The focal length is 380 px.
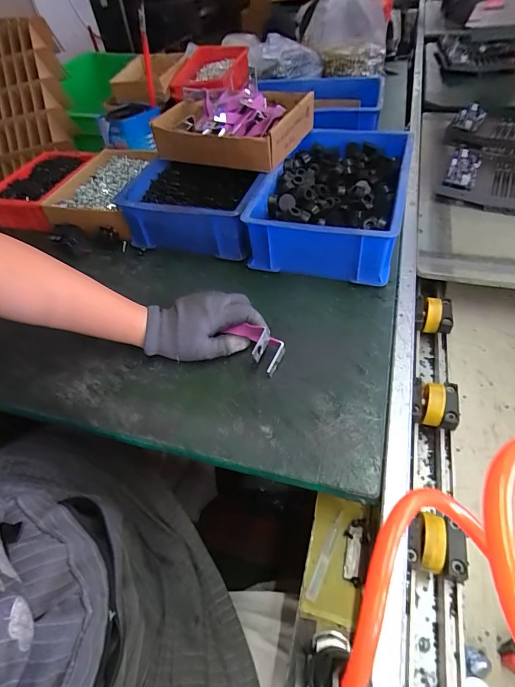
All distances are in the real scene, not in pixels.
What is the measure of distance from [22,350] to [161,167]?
383 millimetres

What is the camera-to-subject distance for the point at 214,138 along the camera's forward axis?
55.6 centimetres

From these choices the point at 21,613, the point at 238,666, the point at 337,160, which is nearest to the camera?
the point at 21,613

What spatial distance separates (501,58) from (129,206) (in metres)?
1.038

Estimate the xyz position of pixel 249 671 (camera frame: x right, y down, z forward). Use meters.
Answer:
(-0.008, 0.330, 0.385)

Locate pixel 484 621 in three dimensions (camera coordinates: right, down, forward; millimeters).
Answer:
(199, 244, 335)

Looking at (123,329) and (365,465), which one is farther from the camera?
(123,329)

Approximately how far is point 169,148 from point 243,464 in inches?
19.95

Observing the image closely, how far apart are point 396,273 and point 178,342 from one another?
0.301 meters

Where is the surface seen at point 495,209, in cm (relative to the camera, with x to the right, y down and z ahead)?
(37.8, -21.3, 60.7)

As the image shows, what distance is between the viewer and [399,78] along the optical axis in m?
1.046

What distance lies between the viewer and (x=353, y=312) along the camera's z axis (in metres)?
0.482

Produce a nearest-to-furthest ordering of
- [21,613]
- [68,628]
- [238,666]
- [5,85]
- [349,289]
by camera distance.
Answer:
[21,613], [68,628], [238,666], [349,289], [5,85]

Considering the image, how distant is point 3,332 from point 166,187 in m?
0.329

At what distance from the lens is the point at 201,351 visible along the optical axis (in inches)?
16.98

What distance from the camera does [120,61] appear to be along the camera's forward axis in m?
1.370

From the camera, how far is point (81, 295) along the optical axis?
1.319 ft

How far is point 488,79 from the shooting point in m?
0.984

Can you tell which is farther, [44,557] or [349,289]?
[349,289]

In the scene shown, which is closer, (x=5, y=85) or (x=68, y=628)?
(x=68, y=628)

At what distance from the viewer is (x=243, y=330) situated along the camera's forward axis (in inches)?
17.40

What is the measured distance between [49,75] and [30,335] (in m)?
0.829

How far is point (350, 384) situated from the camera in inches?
16.33
